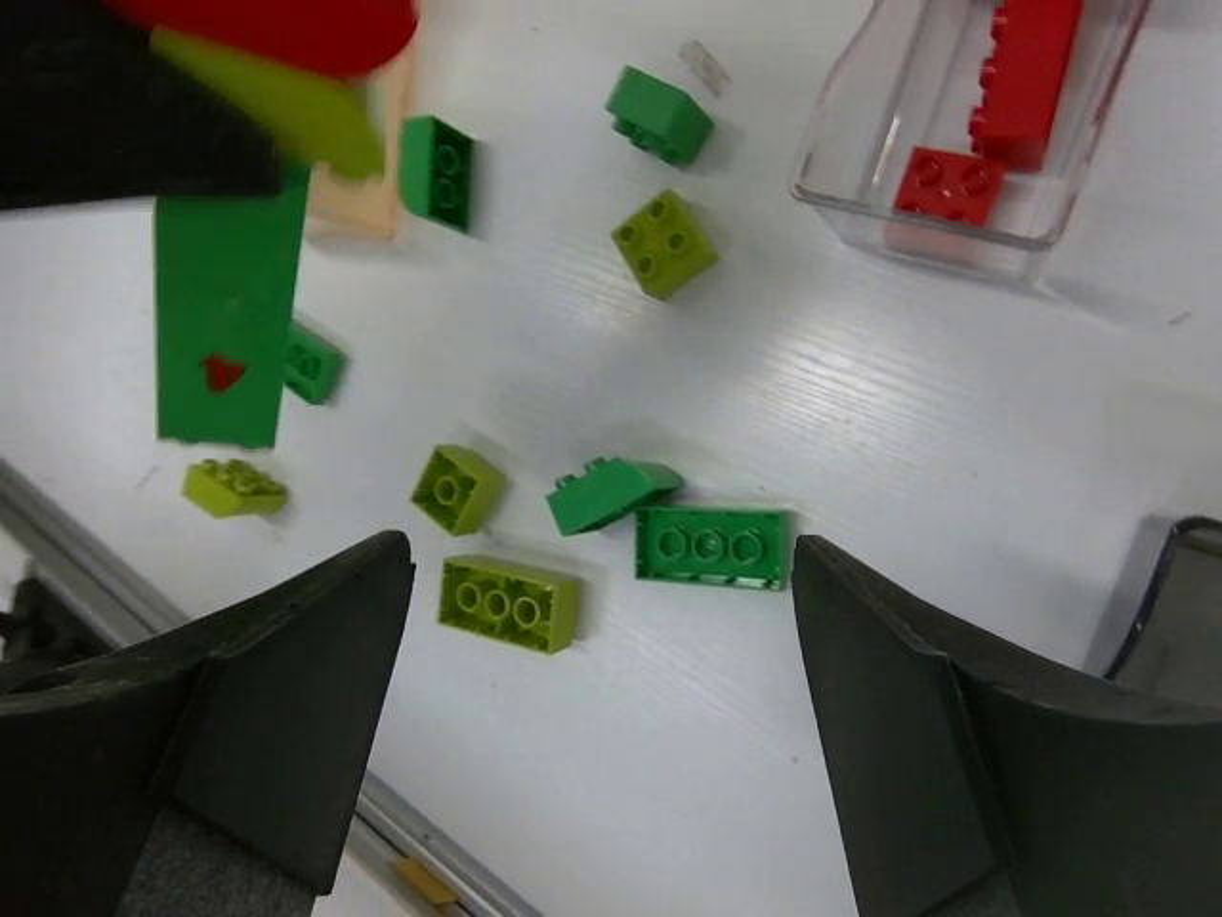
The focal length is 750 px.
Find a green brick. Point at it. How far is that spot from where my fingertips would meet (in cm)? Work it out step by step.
Where the fingertips would meet: at (598, 549), depth ≈ 14.9 cm
Green brick: at (510, 602), depth ≈ 33.6 cm
Forward = object depth - fingertip depth = 33.6 - 14.9 = 18.7 cm
Right of the fingertips ≈ -4.7 cm
Down from the fingertips ≈ 4.8 cm
Straight-line distance = √(forward² + right² + down²) = √(18.7² + (-4.7)² + 4.8²) = 19.9 cm
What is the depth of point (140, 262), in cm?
49.2
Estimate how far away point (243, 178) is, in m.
0.162
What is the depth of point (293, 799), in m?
0.098
